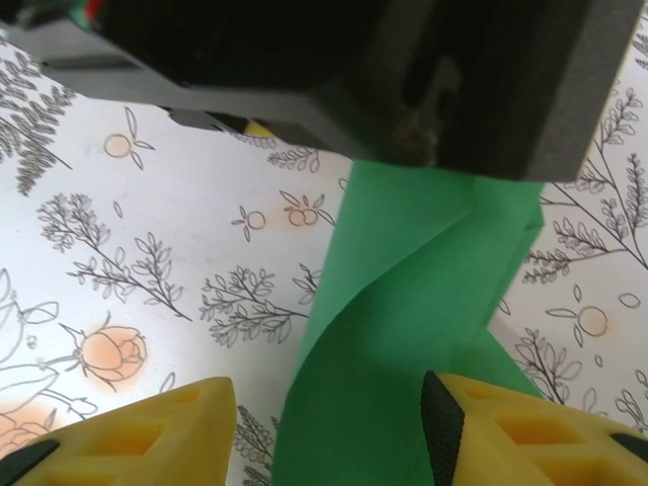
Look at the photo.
distance from camera to pixel (580,427) ... 64 mm
distance camera to pixel (242,158) ... 128 mm
Distance (pixel (580,427), pixel (490,370)) ... 48 mm
pixel (396,319) depth ... 105 mm
pixel (470,253) depth (from camera) ... 105 mm
pixel (470,253) distance from pixel (340,196) ... 44 mm
pixel (84,397) camera distance ... 114 mm
depth at pixel (340,196) ... 126 mm
